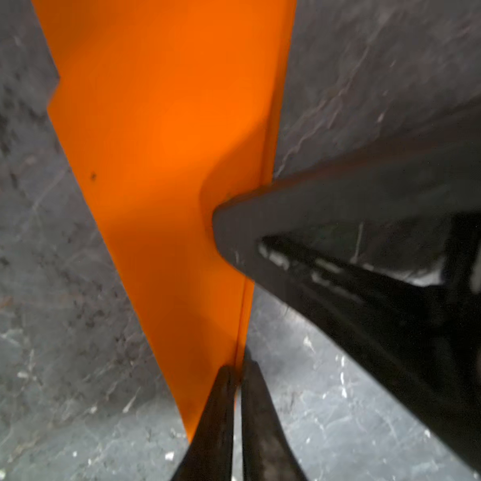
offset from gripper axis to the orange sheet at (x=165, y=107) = Left 20 mm / up 82 mm
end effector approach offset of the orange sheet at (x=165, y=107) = 21 mm
